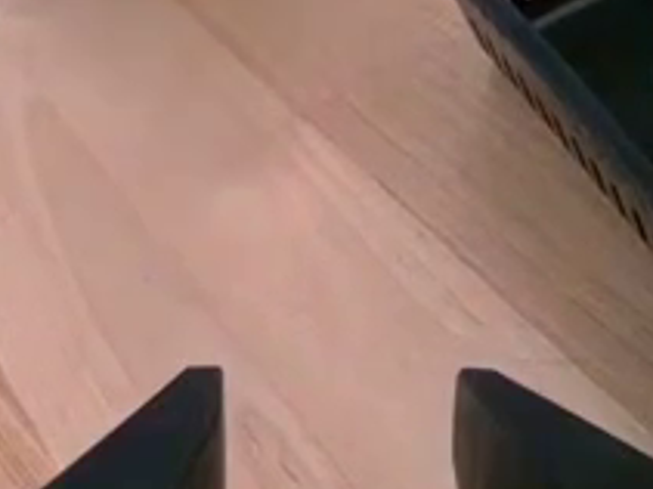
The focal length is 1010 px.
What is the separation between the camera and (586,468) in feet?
0.264

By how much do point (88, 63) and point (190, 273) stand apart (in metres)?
0.087

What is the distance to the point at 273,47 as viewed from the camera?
266mm

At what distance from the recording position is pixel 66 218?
252 millimetres

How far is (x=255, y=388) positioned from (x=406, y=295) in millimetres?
37

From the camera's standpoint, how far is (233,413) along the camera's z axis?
208mm

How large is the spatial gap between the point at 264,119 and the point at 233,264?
0.044 meters

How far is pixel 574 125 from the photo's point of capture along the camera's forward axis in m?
0.179

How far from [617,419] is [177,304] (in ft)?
0.320

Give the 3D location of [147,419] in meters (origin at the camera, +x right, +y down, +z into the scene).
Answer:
(-0.016, 0.016, 0.089)

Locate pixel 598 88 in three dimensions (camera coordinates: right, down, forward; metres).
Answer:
(0.060, -0.035, 0.228)

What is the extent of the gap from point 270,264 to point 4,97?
11.1cm

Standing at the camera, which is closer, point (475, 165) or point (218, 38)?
point (475, 165)

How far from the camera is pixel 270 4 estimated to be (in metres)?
0.277

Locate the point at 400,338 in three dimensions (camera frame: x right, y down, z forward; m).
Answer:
(0.015, 0.019, 0.208)

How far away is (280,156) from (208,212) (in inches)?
0.87

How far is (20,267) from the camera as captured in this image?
24.7 centimetres

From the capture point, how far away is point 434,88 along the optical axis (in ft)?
0.798

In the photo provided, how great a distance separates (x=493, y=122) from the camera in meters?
0.233
